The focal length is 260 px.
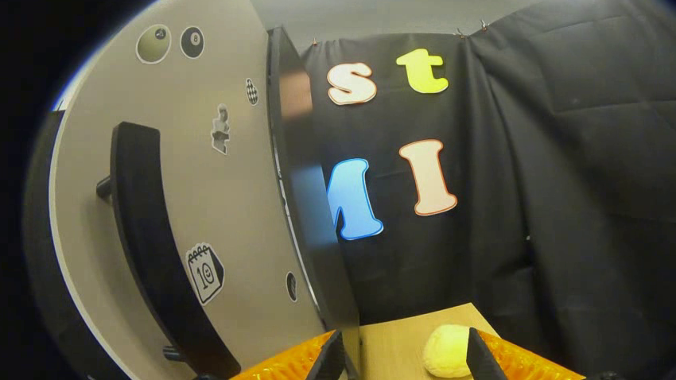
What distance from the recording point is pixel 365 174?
0.308 metres

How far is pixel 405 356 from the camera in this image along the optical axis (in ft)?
0.614

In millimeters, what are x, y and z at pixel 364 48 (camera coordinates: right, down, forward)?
(22, -245, 331)

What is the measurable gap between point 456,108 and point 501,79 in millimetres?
80

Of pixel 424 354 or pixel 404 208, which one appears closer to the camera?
pixel 424 354

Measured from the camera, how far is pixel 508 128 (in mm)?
253

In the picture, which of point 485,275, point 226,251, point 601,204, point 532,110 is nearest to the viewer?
point 226,251

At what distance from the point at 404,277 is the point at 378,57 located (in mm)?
351

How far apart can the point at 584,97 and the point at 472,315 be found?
306 mm

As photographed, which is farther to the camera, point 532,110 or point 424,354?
point 532,110

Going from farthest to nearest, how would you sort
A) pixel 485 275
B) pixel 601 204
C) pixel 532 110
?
pixel 485 275
pixel 532 110
pixel 601 204

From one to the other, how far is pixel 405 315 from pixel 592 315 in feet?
0.796

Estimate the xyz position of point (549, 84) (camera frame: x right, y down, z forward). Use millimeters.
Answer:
(216, -151, 190)

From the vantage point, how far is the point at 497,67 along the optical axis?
0.261 m

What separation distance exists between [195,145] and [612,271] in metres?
0.333

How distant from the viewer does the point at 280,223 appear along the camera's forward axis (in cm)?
13.3

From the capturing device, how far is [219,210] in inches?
3.69

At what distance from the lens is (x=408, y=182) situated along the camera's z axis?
11.92 inches

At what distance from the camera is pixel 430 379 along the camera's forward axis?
0.145 metres

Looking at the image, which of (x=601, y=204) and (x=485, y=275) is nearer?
(x=601, y=204)

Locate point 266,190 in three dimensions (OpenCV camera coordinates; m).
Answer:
(-0.037, -0.001, 0.129)

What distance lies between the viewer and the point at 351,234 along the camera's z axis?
0.298 metres

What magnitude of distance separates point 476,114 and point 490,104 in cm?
2.5
